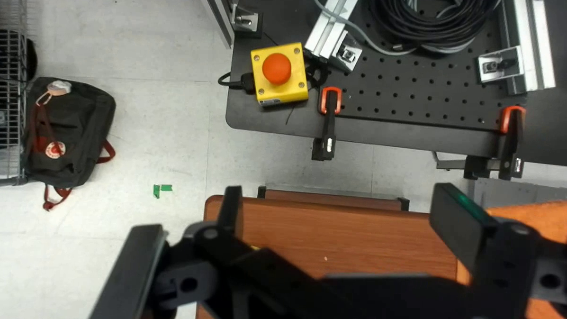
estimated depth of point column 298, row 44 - 49.1 centimetres
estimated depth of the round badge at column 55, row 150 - 121.0 centimetres
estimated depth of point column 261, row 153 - 131.0 centimetres
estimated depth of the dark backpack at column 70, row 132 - 120.3 centimetres
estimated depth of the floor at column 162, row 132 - 132.0 centimetres
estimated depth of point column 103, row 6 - 130.8 centimetres
